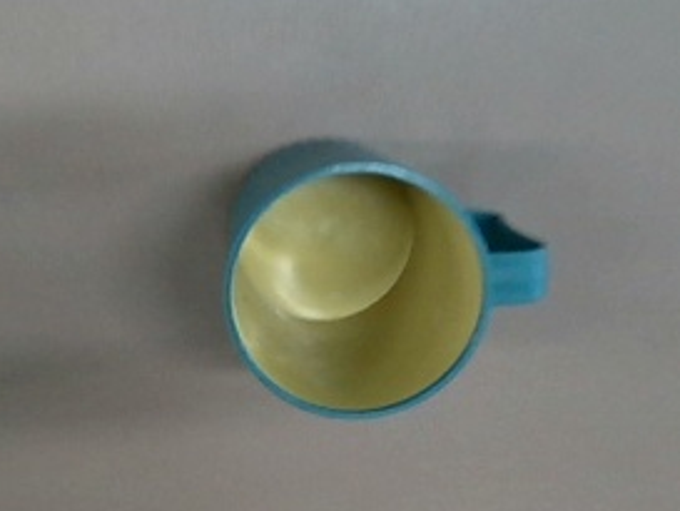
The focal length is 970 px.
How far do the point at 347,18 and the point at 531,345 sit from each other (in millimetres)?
154

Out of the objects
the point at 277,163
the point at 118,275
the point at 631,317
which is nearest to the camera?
the point at 277,163

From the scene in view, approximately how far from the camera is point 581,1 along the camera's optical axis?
38.1cm

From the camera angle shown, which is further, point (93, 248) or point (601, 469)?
point (601, 469)

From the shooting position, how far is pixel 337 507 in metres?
0.419

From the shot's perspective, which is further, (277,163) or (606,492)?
(606,492)

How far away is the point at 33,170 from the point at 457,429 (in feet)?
0.677

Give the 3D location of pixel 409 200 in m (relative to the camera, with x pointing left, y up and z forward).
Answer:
(-0.027, 0.021, 0.389)

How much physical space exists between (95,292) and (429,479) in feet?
0.539

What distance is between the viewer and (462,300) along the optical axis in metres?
0.326

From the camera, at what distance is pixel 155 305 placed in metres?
0.388

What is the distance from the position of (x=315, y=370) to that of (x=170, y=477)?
99mm

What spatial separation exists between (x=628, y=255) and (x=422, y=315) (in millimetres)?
103

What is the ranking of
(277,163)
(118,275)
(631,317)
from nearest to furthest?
(277,163) → (118,275) → (631,317)

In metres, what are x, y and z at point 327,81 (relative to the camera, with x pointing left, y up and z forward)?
(0.005, 0.067, 0.376)

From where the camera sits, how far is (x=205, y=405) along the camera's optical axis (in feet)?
1.314

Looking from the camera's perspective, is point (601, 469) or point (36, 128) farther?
point (601, 469)

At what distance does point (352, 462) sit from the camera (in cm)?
41.4

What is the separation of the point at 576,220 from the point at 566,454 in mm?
103

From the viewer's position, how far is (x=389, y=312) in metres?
0.386

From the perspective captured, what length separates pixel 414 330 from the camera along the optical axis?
0.355 metres

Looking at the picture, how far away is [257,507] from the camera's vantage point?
0.414 metres

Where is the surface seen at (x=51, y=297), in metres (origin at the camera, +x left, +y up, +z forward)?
(0.117, -0.017, 0.382)
